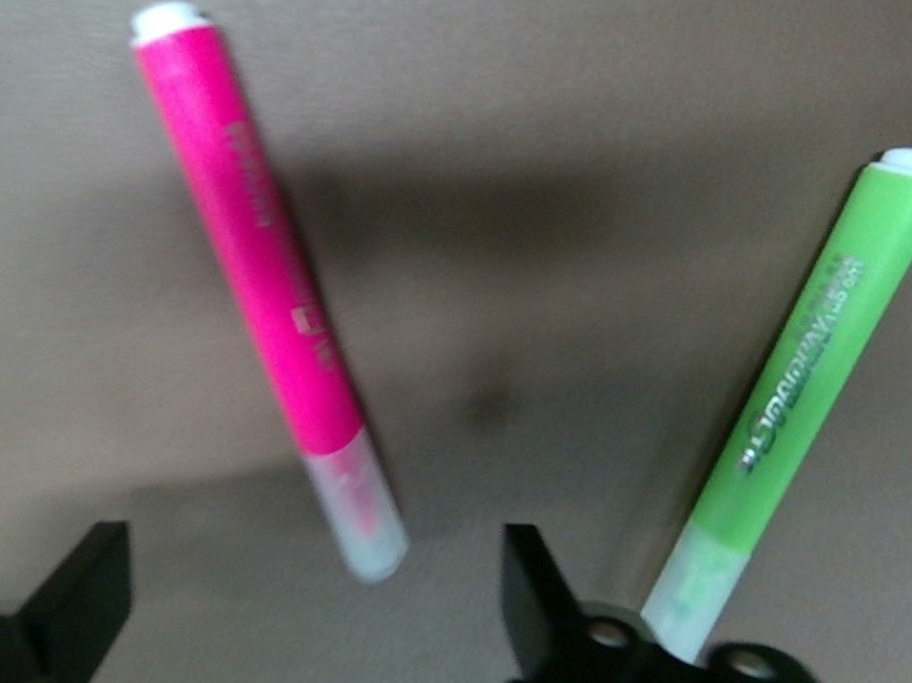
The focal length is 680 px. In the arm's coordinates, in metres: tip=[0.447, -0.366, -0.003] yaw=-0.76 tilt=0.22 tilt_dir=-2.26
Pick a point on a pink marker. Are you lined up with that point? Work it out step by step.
Pink marker: at (262, 265)
Going straight down, the gripper lands at: (317, 532)
Gap right in the picture ≈ -0.009 m
Gap up in the picture ≈ 0.072 m
Picture right, in the arm's axes = (cos(yaw), sin(yaw)) = (cos(-0.76), sin(-0.76)) = (0.725, -0.689)
Picture up, in the arm's axes = (-sin(yaw), cos(yaw)) = (0.689, 0.725)
Move = gap right × picture right + gap up × picture up = -0.009 × (0.725, -0.689) + 0.072 × (0.689, 0.725) = (0.043, 0.058) m
New position = tip + move = (0.447, -0.366) + (0.043, 0.058) = (0.490, -0.308) m
Length of the move = √(0.043² + 0.058²) = 0.072 m
Lined up (within 0.02 m)? 0.072 ≥ 0.02, so no
